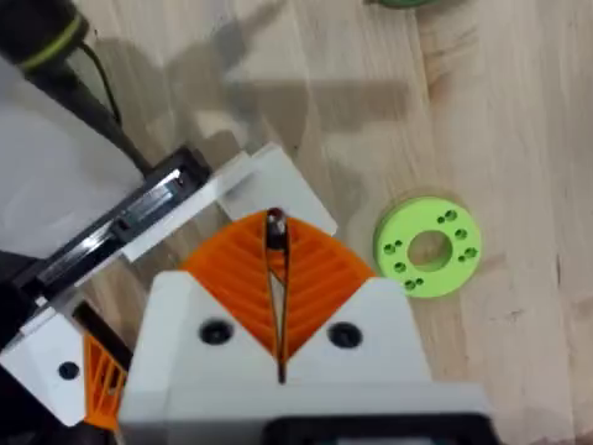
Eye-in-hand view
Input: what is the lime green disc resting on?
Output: a wooden surface
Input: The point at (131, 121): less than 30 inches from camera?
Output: yes
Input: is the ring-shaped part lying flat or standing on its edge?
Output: lying flat
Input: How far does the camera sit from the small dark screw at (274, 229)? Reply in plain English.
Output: Along the camera's viewing axis, the small dark screw at (274, 229) is 6.3 inches out.
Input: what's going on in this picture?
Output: a gripper with white and orange parts is held over a light wooden surface, with a round part with holes lying nearby and some dark gear off to the left.
